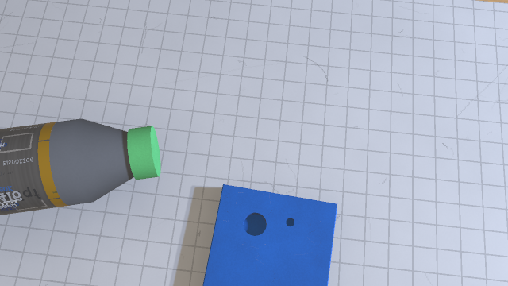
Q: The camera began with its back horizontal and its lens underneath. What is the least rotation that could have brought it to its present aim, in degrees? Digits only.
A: 19
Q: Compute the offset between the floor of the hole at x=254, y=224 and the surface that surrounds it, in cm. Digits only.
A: 0.5
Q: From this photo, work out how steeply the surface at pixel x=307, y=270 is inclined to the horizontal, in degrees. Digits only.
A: 0
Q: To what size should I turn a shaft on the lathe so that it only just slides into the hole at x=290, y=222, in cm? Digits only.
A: 0.5
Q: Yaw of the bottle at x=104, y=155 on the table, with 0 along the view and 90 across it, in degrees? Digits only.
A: 80
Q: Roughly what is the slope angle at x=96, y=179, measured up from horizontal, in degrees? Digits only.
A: 55
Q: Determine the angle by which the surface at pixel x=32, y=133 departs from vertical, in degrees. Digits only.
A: 60
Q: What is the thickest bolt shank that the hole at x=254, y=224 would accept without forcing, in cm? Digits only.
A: 1.4
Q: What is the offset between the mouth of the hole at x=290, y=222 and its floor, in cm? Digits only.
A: 0.3
